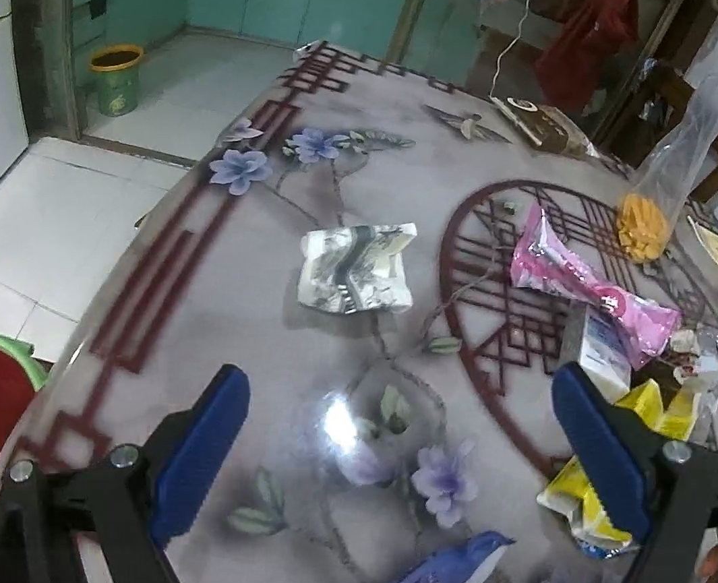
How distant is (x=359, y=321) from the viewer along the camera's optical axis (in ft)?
0.964

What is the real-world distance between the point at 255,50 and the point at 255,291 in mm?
2479

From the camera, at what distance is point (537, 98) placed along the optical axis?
99.7 centimetres

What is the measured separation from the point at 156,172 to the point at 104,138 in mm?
373

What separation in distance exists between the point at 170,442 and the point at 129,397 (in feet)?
0.555

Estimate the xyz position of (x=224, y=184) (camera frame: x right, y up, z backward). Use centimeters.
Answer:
(-12.0, 9.2, -34.4)

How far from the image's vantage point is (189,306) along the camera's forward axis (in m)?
0.266

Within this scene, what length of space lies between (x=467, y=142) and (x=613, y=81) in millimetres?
854

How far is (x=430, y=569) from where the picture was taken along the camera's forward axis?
0.643ft

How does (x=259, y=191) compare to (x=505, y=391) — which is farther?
(x=259, y=191)

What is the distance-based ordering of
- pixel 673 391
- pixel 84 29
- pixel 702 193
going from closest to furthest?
1. pixel 673 391
2. pixel 702 193
3. pixel 84 29

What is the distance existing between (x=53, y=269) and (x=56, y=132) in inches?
30.59

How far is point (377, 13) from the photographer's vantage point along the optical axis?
2.053 meters

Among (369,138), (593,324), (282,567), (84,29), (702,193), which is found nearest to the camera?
(282,567)

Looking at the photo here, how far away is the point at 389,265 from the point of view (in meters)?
0.297

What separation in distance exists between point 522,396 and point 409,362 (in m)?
0.089

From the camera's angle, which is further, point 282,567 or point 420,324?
point 420,324

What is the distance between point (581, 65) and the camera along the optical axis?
846mm

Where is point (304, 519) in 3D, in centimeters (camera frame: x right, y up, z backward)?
(-3.3, -12.5, -20.3)

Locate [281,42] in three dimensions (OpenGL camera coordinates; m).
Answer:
(-0.532, 1.559, -2.264)

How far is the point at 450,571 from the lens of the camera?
196mm

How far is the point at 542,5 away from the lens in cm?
78.6

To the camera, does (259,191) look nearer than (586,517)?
No
